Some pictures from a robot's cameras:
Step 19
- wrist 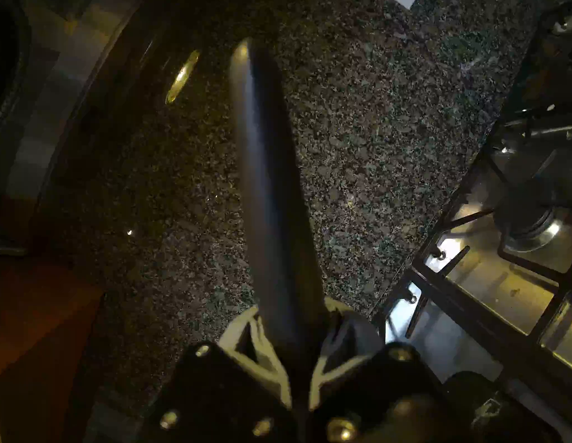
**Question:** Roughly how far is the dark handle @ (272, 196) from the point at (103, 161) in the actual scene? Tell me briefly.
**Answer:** approx 18.9 in

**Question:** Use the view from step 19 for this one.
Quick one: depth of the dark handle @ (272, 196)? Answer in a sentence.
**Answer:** It's 3.3 in away.

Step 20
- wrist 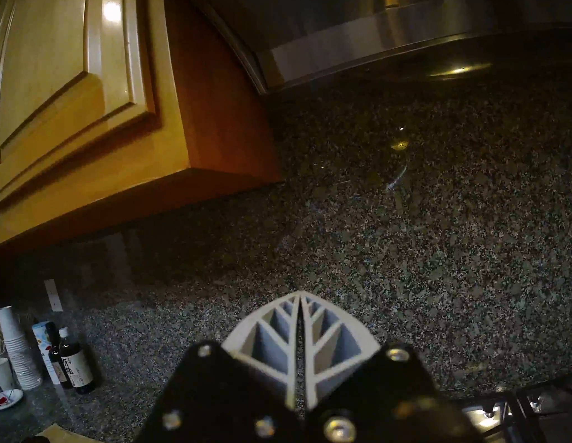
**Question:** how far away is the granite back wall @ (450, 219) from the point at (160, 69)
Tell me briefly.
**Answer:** approx 18.2 in

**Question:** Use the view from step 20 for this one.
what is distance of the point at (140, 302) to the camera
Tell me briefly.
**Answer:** About 26.3 in.

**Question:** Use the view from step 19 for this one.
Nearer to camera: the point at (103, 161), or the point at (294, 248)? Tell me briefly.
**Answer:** The point at (294, 248), it seems.

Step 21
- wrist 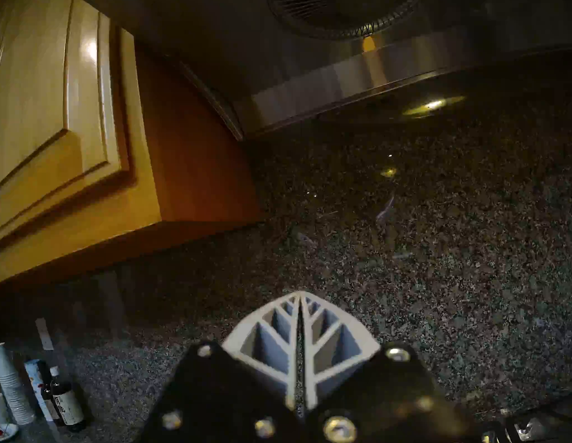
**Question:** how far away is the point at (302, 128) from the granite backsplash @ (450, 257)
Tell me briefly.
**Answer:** About 13.7 in, straight-line.

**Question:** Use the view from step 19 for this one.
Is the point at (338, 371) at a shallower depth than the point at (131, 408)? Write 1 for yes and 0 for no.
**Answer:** 1

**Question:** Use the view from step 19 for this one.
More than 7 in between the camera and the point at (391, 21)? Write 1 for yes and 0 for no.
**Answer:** 1

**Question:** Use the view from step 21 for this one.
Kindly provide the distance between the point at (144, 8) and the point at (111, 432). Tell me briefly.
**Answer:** Estimated: 38.1 in.

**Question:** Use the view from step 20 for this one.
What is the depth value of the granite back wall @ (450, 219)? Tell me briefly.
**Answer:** About 17.0 in from the camera.

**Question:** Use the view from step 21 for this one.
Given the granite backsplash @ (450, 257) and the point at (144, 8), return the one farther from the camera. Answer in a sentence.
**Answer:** My answer is the granite backsplash @ (450, 257).

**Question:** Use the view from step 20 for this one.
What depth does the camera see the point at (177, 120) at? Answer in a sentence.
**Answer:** The camera is 9.9 in from the point at (177, 120).

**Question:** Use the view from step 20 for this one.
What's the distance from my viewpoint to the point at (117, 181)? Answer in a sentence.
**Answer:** The point at (117, 181) sits about 11.2 in away.

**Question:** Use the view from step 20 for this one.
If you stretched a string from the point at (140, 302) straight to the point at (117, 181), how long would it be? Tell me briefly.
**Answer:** About 19.5 in apart.

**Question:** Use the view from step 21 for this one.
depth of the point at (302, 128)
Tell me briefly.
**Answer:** Approximately 19.4 in.

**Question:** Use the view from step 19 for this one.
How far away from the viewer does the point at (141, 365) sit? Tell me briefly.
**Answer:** 20.0 in or so.

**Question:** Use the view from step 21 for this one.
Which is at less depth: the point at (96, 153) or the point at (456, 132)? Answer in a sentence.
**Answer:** That's the point at (96, 153).

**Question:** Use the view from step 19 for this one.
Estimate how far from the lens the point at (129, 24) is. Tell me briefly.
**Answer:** About 14.3 in from the camera.

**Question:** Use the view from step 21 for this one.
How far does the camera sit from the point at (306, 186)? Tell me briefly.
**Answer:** Depth: 20.0 in.

